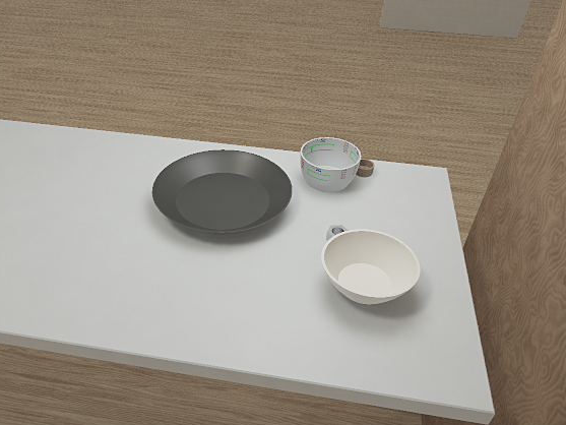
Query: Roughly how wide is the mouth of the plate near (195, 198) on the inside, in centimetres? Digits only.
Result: 24.3
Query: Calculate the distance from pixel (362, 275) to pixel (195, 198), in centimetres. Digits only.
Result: 33.1
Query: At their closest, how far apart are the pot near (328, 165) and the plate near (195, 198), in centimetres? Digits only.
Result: 3.4
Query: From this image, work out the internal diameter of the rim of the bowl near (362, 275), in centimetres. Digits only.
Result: 13.4
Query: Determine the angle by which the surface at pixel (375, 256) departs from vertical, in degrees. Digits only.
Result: 36
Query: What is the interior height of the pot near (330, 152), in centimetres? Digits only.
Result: 5.5
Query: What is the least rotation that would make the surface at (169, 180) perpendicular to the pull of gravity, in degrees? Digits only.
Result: 37
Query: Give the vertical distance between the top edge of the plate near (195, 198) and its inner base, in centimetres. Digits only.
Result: 2.7
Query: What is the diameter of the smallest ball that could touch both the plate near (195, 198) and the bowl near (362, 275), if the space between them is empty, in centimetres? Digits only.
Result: 10.9
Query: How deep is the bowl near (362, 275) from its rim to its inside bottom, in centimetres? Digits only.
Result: 4.5
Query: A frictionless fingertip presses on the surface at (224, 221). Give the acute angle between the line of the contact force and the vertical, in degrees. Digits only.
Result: 0
